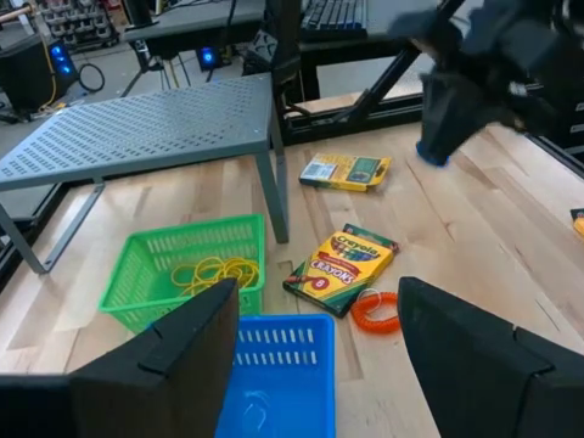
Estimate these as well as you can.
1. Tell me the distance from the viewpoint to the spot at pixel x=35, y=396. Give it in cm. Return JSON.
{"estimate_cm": 3.4}
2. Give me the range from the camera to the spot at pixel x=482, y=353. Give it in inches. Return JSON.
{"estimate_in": 2.7}
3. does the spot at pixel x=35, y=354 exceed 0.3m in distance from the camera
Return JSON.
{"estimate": true}
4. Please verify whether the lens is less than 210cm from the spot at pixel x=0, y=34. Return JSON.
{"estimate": false}
